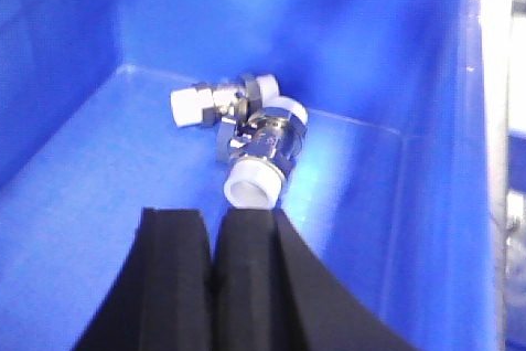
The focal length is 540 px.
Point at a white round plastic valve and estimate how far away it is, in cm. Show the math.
Location: (253, 184)
Edge pixels: (230, 175), (278, 197)
Size in pixels = sqrt((278 - 230)^2 + (197 - 175)^2) = 53 px
Actual size: about 3.7 cm
Depth = focal length * actual size / size in pixels = 540 * 3.7 / 53 = 37.7 cm
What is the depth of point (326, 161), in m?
0.444
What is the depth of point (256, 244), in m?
0.100
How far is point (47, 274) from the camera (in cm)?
35.5
